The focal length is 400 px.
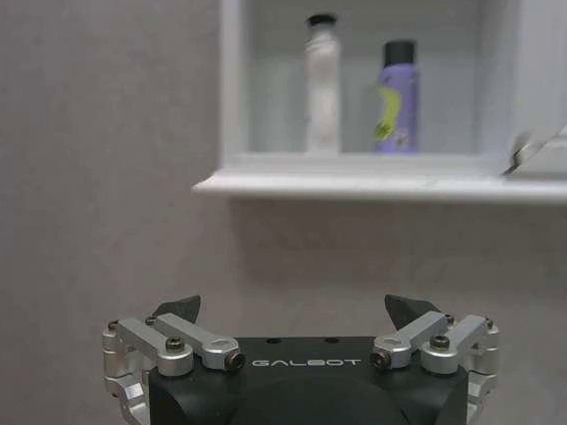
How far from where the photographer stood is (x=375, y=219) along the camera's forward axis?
1.591ft

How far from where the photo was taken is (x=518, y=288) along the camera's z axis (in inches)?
18.71

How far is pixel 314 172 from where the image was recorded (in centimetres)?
39.3

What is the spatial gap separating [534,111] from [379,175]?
0.478 feet

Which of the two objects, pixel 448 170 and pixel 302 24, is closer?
pixel 448 170

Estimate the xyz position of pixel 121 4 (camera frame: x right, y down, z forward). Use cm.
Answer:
(-20.7, -26.5, 49.1)

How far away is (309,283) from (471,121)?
0.276m

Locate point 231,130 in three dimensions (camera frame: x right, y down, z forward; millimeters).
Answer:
(-53, -84, 401)

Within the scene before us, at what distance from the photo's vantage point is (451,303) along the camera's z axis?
19.12 inches

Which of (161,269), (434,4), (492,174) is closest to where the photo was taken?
(492,174)

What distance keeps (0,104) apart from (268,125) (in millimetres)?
366

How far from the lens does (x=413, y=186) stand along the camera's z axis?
0.366 meters

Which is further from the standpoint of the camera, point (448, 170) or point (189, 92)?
point (189, 92)

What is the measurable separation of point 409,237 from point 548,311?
0.612 feet

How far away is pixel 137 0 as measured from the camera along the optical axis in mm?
489

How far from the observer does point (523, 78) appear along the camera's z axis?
0.354 metres

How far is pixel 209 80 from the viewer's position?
0.490m

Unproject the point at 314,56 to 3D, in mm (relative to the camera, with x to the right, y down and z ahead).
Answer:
(32, -163, 412)

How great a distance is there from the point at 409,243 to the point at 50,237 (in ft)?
1.559

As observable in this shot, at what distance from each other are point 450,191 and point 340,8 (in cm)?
26.1

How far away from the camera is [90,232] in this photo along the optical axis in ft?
1.716

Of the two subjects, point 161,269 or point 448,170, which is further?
point 161,269

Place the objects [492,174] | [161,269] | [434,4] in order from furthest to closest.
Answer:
[161,269] → [434,4] → [492,174]
